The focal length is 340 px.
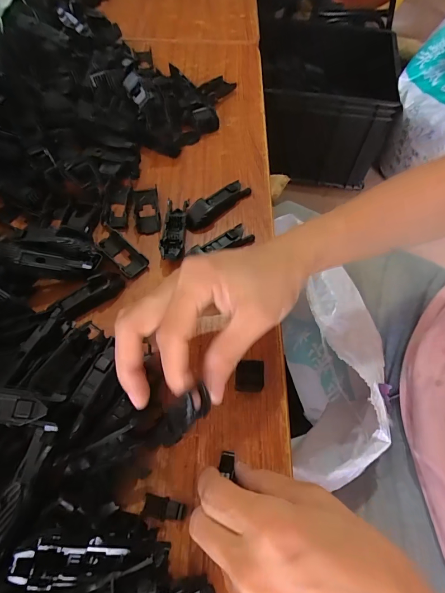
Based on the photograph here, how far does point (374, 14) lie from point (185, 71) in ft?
3.495

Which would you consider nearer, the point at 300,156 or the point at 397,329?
the point at 397,329

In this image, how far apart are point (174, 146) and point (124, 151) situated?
53 mm

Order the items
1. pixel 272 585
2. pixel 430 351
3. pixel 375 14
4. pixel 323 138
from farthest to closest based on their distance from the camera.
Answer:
pixel 375 14 → pixel 323 138 → pixel 430 351 → pixel 272 585

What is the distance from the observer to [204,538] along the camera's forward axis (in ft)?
0.556

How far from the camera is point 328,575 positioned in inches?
5.52

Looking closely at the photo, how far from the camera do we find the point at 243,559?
0.485 ft

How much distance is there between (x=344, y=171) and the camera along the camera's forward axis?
3.719 feet

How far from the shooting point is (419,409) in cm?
32.2

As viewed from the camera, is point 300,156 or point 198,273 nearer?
point 198,273

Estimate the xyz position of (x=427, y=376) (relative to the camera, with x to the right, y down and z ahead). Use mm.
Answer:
(196, 77, 327)

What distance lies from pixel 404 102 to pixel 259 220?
0.844 m

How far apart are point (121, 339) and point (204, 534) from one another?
0.109 m

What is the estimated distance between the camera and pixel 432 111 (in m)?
0.825

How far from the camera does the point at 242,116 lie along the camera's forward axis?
397 millimetres

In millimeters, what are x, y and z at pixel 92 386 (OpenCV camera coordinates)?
(-83, 58, 218)

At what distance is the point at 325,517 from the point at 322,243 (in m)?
0.156

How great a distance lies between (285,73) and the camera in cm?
116.2

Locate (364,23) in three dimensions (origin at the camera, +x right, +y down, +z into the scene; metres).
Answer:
(0.462, -0.887, 1.111)

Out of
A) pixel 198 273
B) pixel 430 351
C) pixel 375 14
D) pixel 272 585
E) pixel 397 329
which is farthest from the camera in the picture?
pixel 375 14

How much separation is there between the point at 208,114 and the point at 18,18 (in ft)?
0.678

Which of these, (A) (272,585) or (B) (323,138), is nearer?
(A) (272,585)

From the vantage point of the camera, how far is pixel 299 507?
161 millimetres
